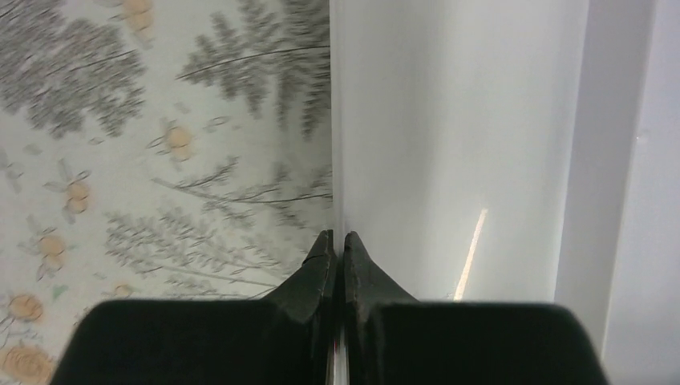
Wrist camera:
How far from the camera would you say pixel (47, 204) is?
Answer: 0.175 m
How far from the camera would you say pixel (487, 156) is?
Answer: 0.158 m
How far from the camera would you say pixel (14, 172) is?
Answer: 0.171 m
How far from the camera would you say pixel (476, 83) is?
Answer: 0.151 m
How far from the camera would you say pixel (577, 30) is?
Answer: 0.144 m
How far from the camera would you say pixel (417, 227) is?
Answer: 0.168 m
